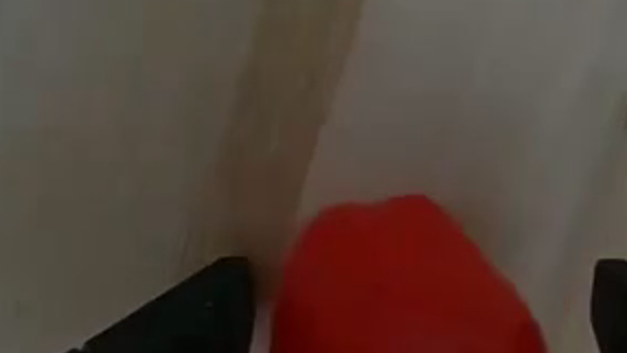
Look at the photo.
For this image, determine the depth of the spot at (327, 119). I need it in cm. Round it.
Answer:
Approx. 11 cm
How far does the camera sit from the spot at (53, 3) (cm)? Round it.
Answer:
Approx. 10 cm
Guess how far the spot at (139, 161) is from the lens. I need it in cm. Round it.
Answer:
Approx. 11 cm
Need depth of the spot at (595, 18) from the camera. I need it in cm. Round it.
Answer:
Approx. 12 cm
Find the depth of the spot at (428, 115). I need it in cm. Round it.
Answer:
Approx. 11 cm
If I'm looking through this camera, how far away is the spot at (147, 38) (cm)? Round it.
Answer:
Approx. 10 cm
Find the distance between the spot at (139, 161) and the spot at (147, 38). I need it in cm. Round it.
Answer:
Approx. 2 cm
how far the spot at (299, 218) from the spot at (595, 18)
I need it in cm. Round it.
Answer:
Approx. 6 cm
